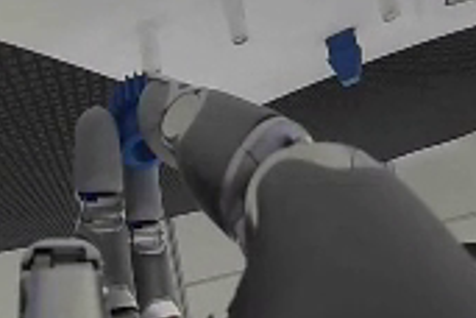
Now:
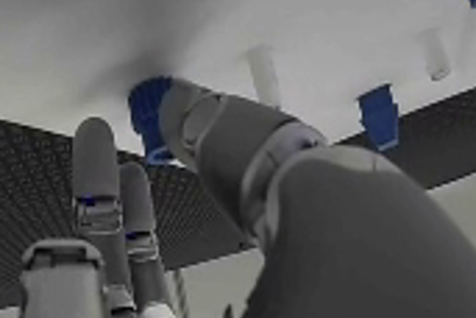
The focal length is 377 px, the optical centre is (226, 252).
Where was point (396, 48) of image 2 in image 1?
out of view
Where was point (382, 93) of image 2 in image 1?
[347, 36]
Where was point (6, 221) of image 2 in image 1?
[12, 152]
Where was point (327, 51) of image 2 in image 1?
out of view
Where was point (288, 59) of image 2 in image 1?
[256, 1]
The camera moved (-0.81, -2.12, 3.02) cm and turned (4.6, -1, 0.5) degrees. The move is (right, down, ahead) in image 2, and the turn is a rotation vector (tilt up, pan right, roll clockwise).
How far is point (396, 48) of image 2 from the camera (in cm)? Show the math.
Match in image 1: out of view, so can't triangulate
Estimated depth ≈ 15.1 cm
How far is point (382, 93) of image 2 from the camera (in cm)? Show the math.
Match in image 1: (347, 36)
Lens distortion: too large to triangulate
Estimated depth ≈ 19.1 cm
